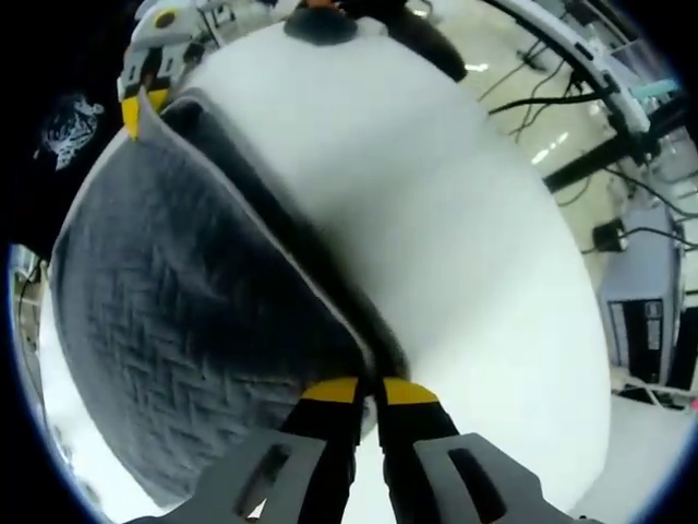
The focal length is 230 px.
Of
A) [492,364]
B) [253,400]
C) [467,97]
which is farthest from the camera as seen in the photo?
[467,97]

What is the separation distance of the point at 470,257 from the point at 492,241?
2.3 centimetres

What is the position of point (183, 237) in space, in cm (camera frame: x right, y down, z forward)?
(-11.7, -2.3, 11.4)

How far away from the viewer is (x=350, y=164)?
13.3 centimetres

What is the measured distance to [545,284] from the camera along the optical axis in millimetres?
145

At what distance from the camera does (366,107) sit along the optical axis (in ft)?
0.456

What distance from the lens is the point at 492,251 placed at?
13.9 centimetres

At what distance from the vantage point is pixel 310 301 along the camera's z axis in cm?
12.2

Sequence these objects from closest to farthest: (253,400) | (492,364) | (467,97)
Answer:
(253,400) < (492,364) < (467,97)

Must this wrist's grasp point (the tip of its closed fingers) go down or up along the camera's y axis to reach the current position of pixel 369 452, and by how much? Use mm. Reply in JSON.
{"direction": "down", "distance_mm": 60}

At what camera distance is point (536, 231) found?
14.8 cm

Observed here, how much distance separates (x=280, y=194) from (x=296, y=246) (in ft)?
0.109

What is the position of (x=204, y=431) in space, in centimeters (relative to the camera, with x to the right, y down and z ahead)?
(-11.0, 10.9, 10.0)

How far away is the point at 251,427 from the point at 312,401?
7.0cm

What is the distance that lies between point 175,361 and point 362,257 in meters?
0.143

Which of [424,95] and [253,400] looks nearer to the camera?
[253,400]

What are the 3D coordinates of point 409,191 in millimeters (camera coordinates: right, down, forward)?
(28, -51, 135)

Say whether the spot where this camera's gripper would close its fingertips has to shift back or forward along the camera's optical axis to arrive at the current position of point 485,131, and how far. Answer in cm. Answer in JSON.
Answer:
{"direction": "forward", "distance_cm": 2.4}

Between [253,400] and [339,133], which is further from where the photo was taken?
[339,133]

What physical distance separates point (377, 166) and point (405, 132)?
0.039 meters

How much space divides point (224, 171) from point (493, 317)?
20.3cm

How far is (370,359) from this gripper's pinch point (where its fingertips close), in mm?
14

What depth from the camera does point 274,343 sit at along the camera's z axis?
11.8 centimetres

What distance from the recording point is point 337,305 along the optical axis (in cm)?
12.3

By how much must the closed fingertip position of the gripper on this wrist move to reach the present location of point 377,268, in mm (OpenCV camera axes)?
(-4, -58, 0)

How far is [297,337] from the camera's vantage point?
0.392 feet
